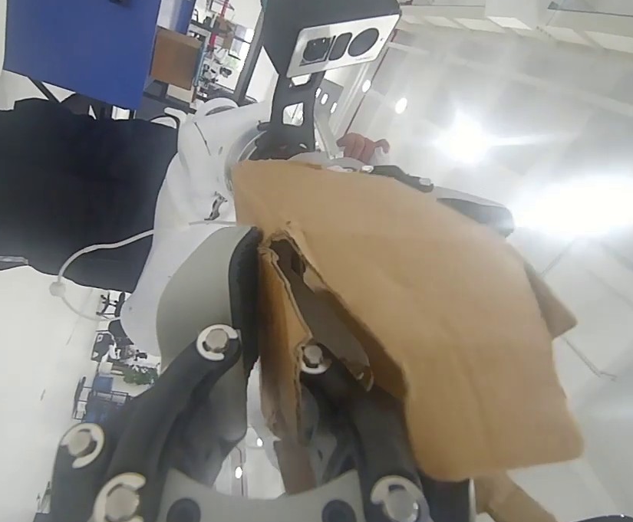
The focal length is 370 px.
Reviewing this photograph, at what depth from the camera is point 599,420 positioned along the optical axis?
407.3cm

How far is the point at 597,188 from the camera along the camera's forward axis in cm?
457.8

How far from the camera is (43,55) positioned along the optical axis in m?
0.438

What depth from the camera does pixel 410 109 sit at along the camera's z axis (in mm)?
6840

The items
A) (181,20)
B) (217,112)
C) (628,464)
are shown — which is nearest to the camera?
(217,112)

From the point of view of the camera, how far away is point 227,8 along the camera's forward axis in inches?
201.91

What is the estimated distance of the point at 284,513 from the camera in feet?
0.197

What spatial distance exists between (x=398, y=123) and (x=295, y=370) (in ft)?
24.670

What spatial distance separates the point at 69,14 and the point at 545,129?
19.266 feet

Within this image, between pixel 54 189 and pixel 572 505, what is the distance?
16.460 feet

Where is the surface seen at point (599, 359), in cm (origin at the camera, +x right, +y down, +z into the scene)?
(309.2, 108.5, 428.8)

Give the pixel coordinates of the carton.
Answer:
(439, 320)

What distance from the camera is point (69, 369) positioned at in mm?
4490

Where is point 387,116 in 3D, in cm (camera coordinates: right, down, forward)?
(133.4, -274.7, 721.1)

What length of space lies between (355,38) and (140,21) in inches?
16.77

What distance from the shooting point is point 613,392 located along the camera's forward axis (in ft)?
13.412

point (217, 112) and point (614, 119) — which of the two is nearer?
point (217, 112)
